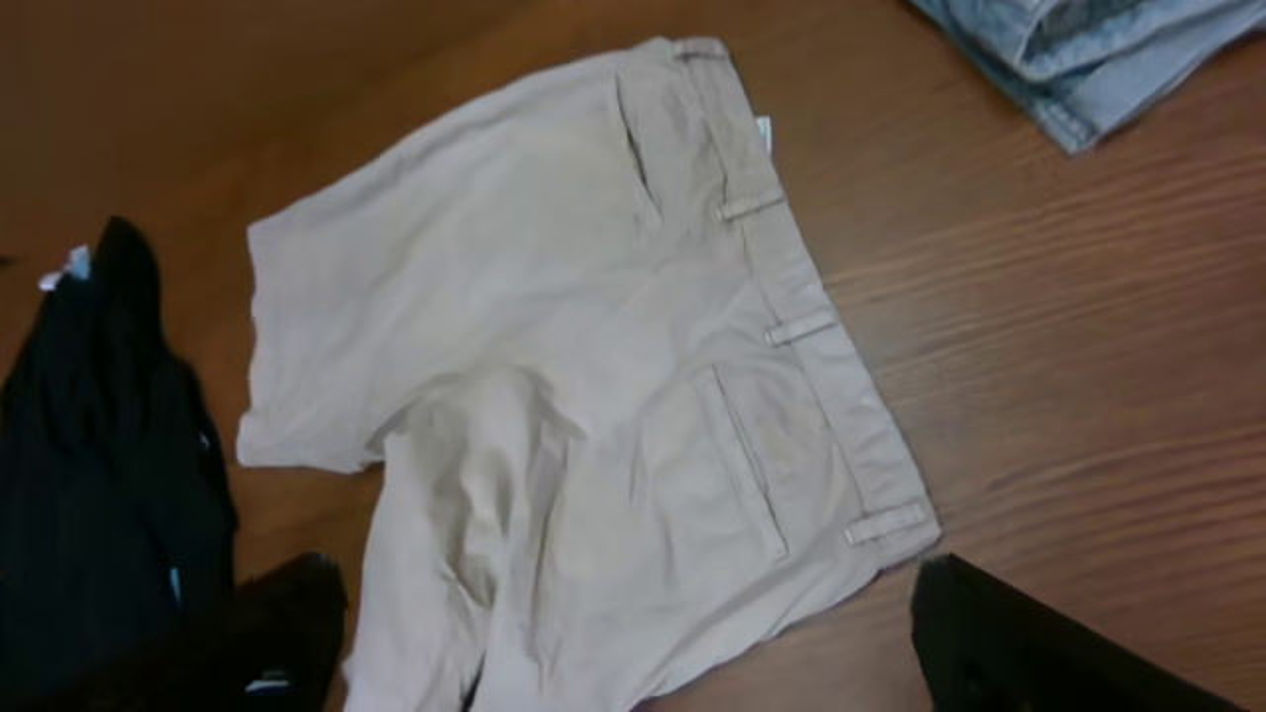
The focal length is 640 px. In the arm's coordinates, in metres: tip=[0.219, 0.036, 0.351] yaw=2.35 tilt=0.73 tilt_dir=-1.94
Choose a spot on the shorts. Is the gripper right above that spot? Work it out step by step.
Shorts: at (592, 356)
Going straight down, the gripper lands at: (814, 521)
Gap right in the image ≈ -0.166 m
Gap up in the image ≈ 0.124 m
Image right, in the arm's axes = (cos(yaw), sin(yaw)) = (cos(2.35), sin(2.35)) = (-0.703, 0.711)
Image up, in the arm's axes = (-sin(yaw), cos(yaw)) = (-0.711, -0.703)
Move = gap right · image right + gap up · image up = -0.166 · (-0.703, 0.711) + 0.124 · (-0.711, -0.703) = (0.029, -0.205) m
New position = tip + move = (0.219, 0.036) + (0.029, -0.205) = (0.248, -0.169) m
Length of the move = √(0.029² + (-0.205)²) = 0.207 m
Lined up (within 0.02 m)? 0.207 ≥ 0.02, so no
